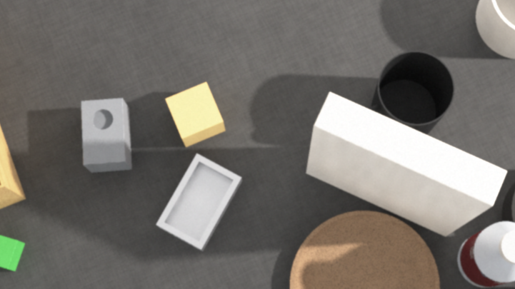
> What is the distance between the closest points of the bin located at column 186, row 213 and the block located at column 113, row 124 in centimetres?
5.6 cm.
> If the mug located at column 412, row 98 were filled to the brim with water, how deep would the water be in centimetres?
10.1 cm.
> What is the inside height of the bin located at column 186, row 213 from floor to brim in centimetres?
1.5 cm.
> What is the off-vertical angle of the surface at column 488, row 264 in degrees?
27°.
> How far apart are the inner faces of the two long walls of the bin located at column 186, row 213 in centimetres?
4.2 cm.
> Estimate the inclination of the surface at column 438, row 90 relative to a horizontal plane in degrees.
89°.
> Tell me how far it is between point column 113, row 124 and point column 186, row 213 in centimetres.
12.1 cm.
